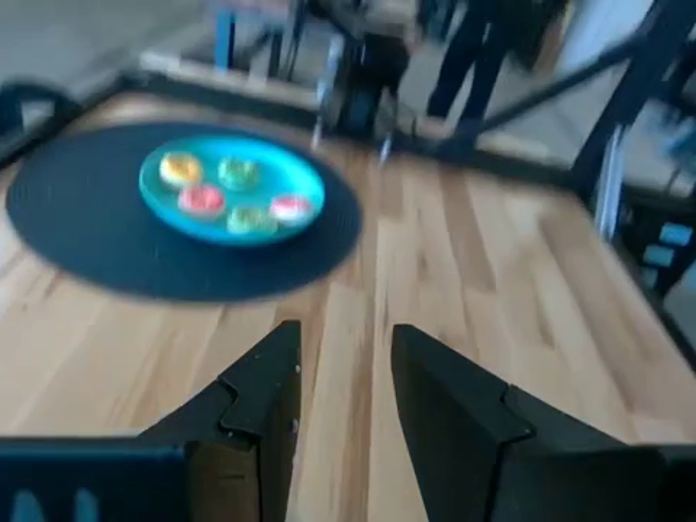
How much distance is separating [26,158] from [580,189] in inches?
30.72

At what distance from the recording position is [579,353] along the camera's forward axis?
46.5 cm

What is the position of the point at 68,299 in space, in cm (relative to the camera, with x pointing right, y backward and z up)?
(-23.0, -36.9, -3.2)

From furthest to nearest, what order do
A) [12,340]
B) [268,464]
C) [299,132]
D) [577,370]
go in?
[299,132], [577,370], [12,340], [268,464]

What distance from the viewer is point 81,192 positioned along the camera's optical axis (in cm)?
48.2

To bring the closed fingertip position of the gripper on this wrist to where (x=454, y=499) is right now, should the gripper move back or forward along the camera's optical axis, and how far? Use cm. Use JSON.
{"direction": "back", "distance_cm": 3.5}

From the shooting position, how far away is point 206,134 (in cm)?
65.7

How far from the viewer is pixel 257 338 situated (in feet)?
1.262

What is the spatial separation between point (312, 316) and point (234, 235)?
11.2 cm

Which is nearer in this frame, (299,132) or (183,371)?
(183,371)

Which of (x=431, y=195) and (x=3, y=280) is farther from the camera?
(x=431, y=195)

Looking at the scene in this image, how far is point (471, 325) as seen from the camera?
46.1 cm

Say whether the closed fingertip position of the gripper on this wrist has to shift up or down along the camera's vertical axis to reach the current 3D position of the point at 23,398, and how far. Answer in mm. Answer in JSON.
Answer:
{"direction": "down", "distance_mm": 72}

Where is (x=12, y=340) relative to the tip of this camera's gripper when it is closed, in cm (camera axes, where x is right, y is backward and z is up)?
(-25.1, -21.7, -3.9)

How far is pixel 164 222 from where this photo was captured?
0.473 metres

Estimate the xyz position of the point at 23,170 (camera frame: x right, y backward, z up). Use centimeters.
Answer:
(-35.7, -49.0, 10.0)

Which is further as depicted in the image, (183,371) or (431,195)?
(431,195)

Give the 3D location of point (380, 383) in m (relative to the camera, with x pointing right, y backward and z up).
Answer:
(0.025, -0.378, -0.098)

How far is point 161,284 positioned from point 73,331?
82 mm

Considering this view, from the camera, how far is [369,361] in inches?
15.48

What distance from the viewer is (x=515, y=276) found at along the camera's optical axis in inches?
21.52

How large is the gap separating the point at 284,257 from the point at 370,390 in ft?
0.555

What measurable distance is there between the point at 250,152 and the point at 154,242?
0.670ft

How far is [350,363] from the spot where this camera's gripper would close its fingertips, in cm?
28.4

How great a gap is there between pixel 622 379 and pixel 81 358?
0.465m

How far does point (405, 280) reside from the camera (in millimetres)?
492

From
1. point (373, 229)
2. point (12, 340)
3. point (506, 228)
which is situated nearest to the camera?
point (12, 340)
